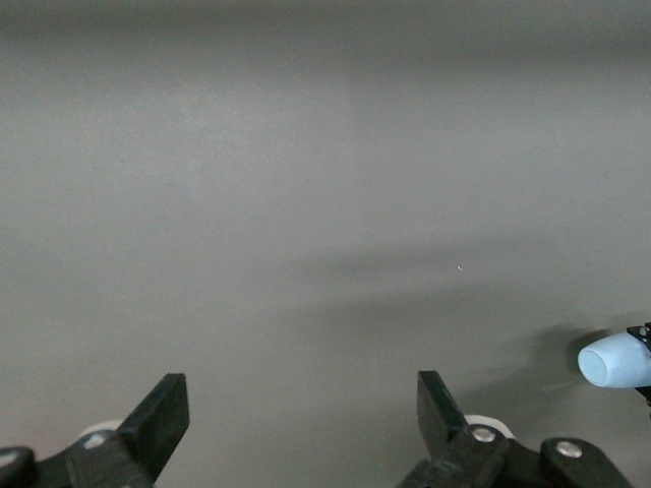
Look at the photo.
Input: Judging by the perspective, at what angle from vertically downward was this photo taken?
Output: about 10 degrees
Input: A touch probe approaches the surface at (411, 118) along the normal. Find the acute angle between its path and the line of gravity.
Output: about 0 degrees
